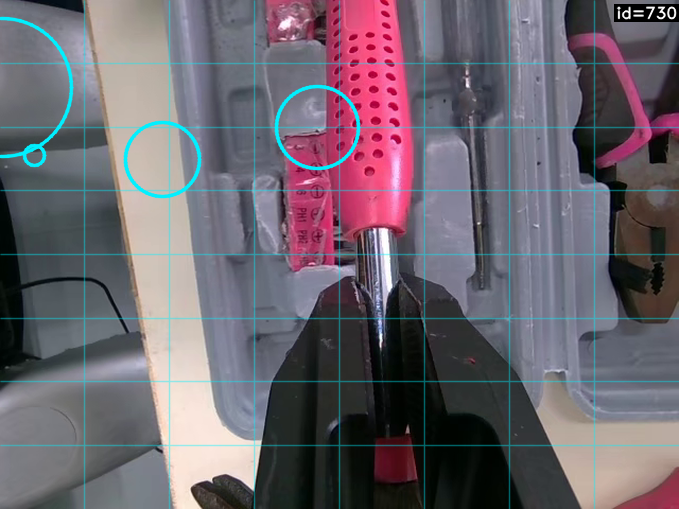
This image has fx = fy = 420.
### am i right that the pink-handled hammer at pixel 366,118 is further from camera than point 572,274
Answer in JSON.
{"result": false}

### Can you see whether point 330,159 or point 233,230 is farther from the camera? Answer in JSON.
{"result": "point 233,230"}

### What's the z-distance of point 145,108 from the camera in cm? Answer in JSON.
{"result_cm": 16.0}

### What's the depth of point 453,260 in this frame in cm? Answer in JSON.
{"result_cm": 13.9}

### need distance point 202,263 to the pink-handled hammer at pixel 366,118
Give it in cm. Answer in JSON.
{"result_cm": 8.3}

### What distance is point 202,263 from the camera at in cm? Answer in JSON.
{"result_cm": 14.8}

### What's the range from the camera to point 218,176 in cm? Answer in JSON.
{"result_cm": 15.0}

